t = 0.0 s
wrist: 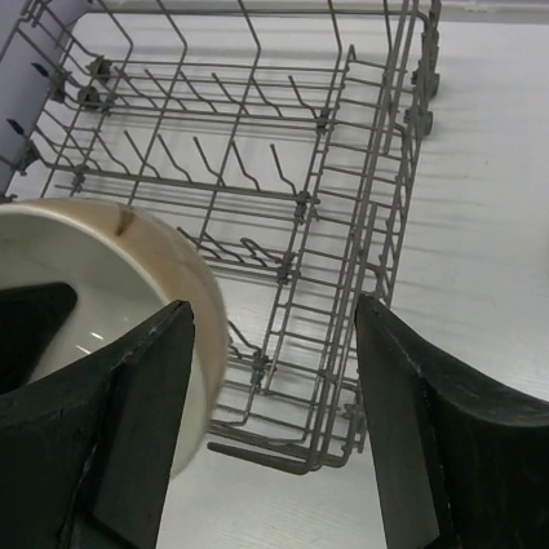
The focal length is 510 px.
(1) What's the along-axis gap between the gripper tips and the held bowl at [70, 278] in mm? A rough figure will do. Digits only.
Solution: 52
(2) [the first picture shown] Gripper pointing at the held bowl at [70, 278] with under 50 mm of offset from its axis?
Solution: Nope
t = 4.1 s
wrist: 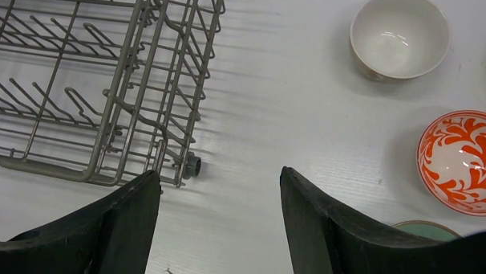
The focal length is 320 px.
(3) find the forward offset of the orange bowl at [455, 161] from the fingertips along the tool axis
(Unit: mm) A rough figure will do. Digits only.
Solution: 136
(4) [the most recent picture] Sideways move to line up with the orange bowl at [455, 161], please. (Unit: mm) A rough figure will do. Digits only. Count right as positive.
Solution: 276
